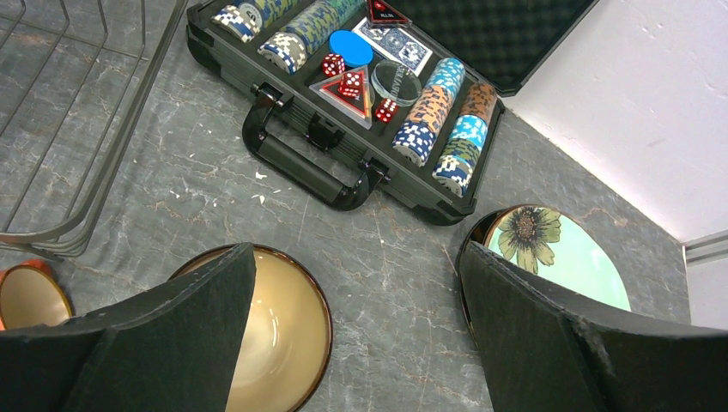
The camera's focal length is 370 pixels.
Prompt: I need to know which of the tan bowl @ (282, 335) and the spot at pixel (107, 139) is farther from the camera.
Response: The spot at pixel (107, 139).

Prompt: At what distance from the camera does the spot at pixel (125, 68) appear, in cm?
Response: 35.3 centimeters.

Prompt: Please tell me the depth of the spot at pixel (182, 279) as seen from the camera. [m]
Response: 0.102 meters.

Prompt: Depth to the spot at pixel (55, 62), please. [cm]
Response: 32.9 centimeters.

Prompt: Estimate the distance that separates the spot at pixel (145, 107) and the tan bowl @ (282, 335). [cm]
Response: 24.8 centimeters.

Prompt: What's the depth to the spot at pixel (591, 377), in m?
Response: 0.065 meters.

